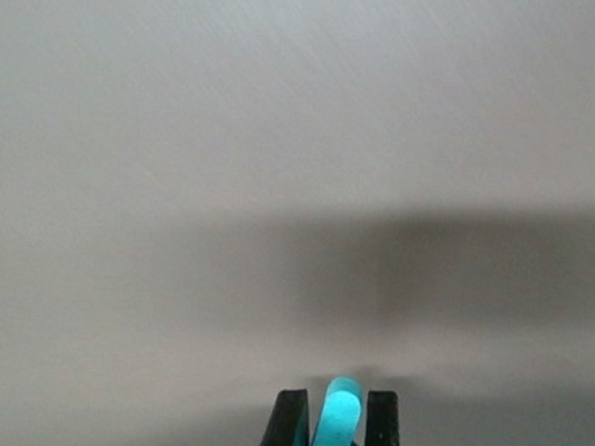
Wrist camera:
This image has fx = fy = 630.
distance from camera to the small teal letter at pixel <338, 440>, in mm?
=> Around 156mm.
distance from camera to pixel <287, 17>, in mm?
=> Around 166mm.
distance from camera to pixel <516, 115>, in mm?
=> Around 160mm.
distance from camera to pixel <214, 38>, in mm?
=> Around 170mm.
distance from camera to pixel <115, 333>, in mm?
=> Around 192mm.
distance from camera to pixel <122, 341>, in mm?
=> Around 192mm.
